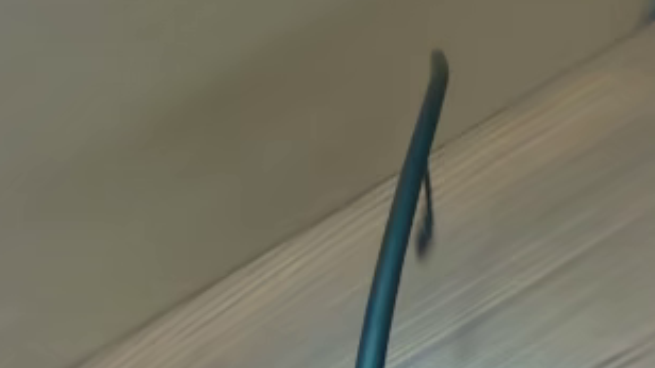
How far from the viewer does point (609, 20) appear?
2.217 feet

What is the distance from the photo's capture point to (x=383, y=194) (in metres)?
0.679

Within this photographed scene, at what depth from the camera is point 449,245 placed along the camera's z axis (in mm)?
628

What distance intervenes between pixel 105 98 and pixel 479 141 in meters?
0.363

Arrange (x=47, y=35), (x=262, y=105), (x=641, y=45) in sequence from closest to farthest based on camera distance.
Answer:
(x=47, y=35) < (x=262, y=105) < (x=641, y=45)

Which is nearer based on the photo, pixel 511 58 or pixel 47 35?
pixel 47 35

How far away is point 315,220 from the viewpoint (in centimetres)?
68.0

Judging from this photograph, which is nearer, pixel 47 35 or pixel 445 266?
pixel 47 35

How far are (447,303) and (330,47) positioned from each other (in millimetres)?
240

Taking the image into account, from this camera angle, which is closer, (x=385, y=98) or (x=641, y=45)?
(x=385, y=98)

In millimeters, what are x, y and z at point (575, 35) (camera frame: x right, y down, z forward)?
(246, -148, 667)

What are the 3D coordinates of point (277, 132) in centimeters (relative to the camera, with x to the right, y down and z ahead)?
(-4.0, -4.3, 57.9)

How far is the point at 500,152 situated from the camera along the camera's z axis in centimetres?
66.7

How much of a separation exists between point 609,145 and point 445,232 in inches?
6.95

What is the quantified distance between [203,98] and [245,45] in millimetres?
52

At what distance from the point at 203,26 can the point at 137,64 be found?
2.03 inches

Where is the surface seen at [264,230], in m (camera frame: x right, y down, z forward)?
(-0.057, 0.044, 0.655)

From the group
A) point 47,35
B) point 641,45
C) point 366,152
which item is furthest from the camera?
point 641,45

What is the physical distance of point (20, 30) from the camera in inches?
16.76

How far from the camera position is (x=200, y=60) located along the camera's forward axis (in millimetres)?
497

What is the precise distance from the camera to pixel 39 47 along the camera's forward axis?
439 millimetres

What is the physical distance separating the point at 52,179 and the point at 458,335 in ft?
1.124

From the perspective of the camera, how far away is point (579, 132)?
65.3 cm
